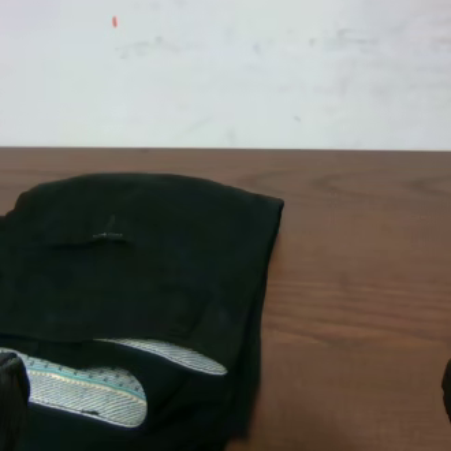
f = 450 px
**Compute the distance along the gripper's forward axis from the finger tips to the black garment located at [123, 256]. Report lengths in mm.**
206

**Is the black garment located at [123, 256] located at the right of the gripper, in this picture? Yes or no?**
No.

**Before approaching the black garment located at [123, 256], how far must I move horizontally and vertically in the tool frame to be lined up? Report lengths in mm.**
left 82; down 94

